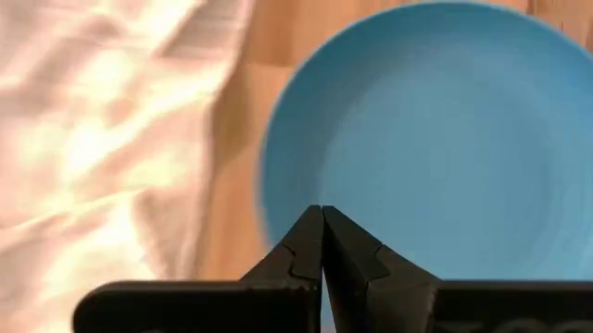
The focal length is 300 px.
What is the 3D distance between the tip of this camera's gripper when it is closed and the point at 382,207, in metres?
0.131

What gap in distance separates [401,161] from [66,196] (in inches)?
11.10

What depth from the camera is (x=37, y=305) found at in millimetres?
245

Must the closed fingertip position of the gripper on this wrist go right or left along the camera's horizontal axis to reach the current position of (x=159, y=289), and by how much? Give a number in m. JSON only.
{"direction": "left", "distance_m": 0.026}

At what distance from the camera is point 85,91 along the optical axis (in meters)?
0.263

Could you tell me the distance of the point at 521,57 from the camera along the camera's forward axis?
215 mm

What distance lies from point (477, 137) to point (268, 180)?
6.33 inches

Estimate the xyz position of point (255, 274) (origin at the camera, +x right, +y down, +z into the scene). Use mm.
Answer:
(-9, 21, 60)

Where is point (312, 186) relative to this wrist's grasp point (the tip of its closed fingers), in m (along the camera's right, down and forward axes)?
(0.001, -0.006, 0.122)

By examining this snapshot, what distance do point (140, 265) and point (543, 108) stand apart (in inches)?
12.92

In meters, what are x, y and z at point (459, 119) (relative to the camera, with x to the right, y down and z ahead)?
(0.122, -0.038, 0.227)

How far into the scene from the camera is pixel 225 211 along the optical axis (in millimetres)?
247

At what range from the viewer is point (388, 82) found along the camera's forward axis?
233 millimetres

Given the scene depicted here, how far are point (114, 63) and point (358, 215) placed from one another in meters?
0.247

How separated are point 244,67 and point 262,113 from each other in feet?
0.144

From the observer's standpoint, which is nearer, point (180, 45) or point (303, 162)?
point (303, 162)

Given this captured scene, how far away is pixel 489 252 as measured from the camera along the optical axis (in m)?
0.221

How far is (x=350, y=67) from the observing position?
225 millimetres

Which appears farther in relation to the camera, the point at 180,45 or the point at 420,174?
the point at 180,45

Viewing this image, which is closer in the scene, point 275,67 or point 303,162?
point 303,162

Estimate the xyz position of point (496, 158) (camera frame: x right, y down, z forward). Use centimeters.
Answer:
(14.9, -0.8, 22.4)

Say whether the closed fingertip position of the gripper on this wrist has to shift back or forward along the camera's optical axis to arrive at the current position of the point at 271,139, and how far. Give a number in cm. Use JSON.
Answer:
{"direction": "forward", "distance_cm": 10.3}

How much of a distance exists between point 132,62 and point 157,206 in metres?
0.128

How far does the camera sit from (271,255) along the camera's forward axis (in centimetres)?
6.7

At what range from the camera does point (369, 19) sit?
0.211m
